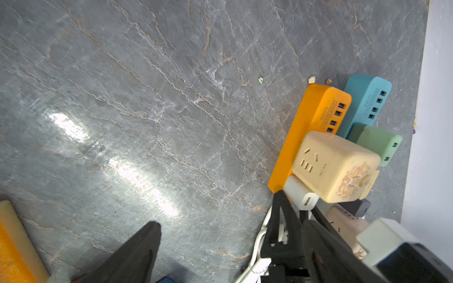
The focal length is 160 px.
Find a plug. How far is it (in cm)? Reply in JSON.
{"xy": [334, 165], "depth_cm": 16.0}
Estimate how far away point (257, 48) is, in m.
0.173
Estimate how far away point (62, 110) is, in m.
0.139
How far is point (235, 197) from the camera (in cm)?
24.4
